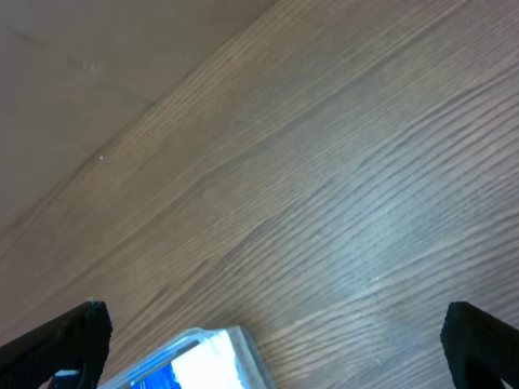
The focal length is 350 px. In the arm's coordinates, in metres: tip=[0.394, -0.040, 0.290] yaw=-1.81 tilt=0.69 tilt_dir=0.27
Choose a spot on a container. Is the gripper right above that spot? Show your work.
Container: pixel (204, 362)
Going straight down, the gripper lands at: (380, 270)
Offset right in the image ≈ -0.185 m
Offset up in the image ≈ -0.104 m
Image right, in the arm's axes = (cos(yaw), sin(yaw)) = (cos(-1.81), sin(-1.81)) = (-0.237, -0.972)
Image up, in the arm's axes = (-sin(yaw), cos(yaw)) = (0.972, -0.237)
Move = offset right × image right + offset up × image up = -0.185 × (-0.237, -0.972) + (-0.104) × (0.972, -0.237) = (-0.057, 0.204) m
Target = tip + move = (0.394, -0.040) + (-0.057, 0.204) = (0.337, 0.164) m
Length of the move = √((-0.057)² + 0.204²) = 0.212 m
Lined up (within 0.02 m)? 0.212 ≥ 0.02, so no
